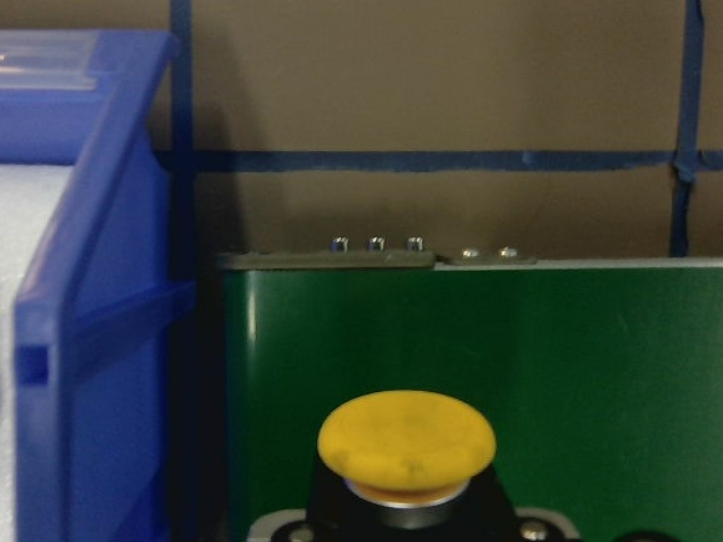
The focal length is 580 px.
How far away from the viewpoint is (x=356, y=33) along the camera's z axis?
0.270m

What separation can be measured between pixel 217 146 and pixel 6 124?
8.5 centimetres

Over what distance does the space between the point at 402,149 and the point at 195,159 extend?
9.7 cm

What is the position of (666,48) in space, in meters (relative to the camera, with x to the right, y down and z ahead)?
(0.143, -0.105, 0.275)

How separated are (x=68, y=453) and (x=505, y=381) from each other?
14.6 cm

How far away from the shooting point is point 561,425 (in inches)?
8.59

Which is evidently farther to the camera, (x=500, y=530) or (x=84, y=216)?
(x=84, y=216)

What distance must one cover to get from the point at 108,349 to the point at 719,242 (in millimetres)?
278

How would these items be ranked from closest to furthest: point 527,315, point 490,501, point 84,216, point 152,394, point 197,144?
point 490,501 < point 84,216 < point 527,315 < point 152,394 < point 197,144

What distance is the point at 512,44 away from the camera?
0.892 feet

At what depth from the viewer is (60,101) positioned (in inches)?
8.28

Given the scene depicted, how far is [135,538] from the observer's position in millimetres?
222

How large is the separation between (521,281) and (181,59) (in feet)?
0.598

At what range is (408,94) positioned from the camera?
0.273m

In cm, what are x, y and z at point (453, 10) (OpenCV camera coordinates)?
(4.3, -12.0, 27.0)

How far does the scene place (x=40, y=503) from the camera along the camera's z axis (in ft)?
0.469

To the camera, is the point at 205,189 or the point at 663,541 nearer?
the point at 663,541

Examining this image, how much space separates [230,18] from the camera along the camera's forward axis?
0.267 m

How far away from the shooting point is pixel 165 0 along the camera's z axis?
0.265m

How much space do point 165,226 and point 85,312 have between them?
0.105 meters

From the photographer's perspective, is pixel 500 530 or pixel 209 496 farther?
pixel 209 496

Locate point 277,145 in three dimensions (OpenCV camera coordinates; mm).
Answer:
(-39, -59, 272)

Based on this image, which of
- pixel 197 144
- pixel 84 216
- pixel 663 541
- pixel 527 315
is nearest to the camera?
pixel 663 541
